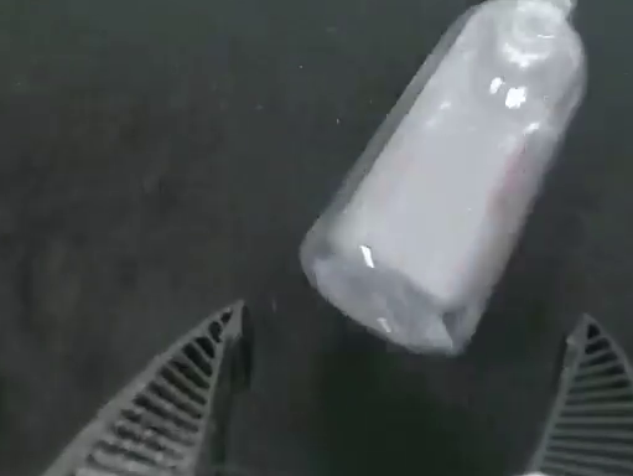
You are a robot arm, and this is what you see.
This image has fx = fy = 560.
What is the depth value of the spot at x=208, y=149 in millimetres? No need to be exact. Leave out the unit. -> 164
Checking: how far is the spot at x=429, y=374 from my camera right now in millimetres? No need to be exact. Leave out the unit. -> 141
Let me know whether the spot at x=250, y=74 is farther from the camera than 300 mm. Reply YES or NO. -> NO
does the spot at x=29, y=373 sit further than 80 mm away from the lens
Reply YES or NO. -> YES
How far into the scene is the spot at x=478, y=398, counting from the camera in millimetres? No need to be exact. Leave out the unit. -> 138
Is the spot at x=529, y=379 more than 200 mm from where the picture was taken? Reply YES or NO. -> NO
